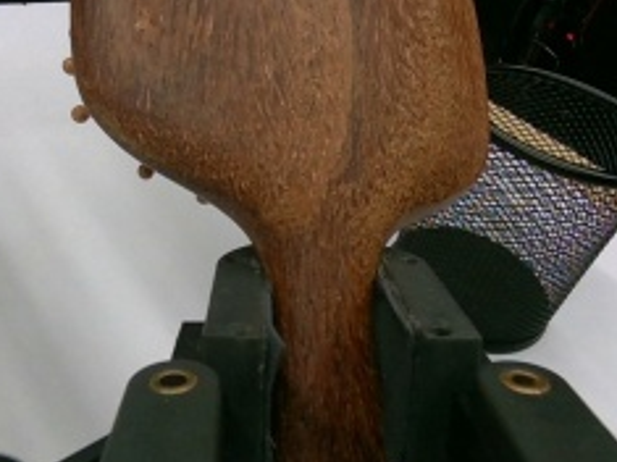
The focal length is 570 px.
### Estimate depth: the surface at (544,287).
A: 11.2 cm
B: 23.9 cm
B

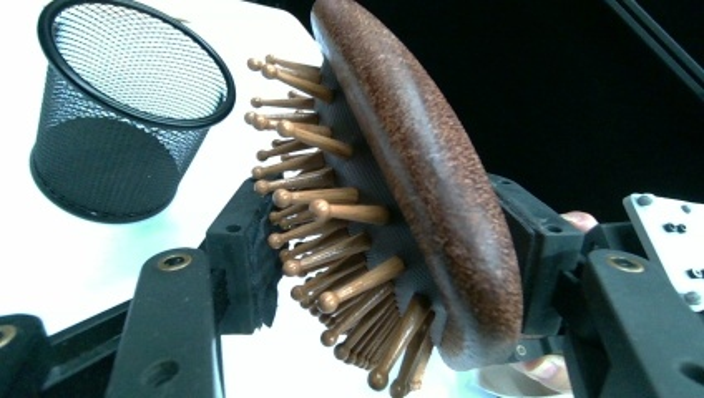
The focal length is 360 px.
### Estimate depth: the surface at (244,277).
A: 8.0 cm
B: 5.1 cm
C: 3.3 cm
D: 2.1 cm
A

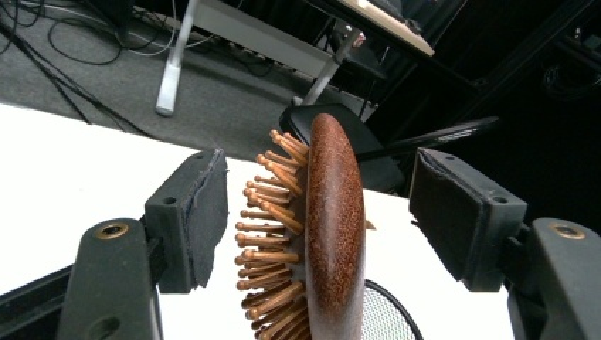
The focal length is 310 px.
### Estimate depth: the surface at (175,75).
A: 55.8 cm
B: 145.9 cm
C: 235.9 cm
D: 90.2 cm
B

